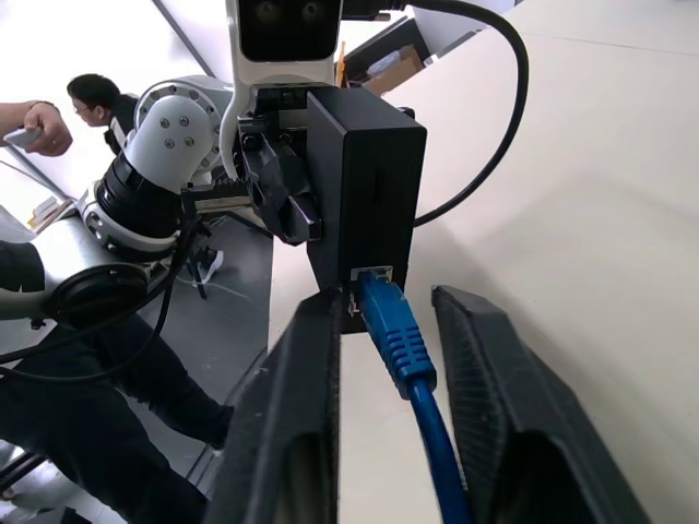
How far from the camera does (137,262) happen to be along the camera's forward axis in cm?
28.2

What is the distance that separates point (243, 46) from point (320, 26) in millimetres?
30

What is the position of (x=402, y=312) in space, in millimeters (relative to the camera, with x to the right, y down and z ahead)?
(13, 12, 98)

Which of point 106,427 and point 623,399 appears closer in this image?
point 623,399

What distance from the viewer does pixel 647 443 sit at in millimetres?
159

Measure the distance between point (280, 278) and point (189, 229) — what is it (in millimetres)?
137

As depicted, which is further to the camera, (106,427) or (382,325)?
(106,427)

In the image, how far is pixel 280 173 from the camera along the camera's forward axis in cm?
12.7

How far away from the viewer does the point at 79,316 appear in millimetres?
269

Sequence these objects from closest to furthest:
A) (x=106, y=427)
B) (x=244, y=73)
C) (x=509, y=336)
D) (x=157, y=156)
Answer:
1. (x=509, y=336)
2. (x=244, y=73)
3. (x=157, y=156)
4. (x=106, y=427)

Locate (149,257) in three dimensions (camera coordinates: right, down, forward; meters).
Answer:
(-0.129, -0.003, 0.283)

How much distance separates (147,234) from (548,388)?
26.3 cm

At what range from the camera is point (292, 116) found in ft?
0.550

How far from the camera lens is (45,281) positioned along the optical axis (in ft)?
0.861

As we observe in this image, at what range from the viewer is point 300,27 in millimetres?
160

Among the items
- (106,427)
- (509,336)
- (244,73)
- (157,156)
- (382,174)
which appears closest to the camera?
(509,336)

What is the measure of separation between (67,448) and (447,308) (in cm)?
95.0

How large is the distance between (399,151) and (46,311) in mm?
267

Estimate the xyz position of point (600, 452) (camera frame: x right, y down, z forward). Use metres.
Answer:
(0.035, 0.026, 0.058)

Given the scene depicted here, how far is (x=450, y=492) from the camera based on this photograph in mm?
69

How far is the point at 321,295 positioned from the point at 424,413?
0.123ft

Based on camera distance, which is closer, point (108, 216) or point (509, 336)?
point (509, 336)

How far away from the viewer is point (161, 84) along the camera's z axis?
0.820ft
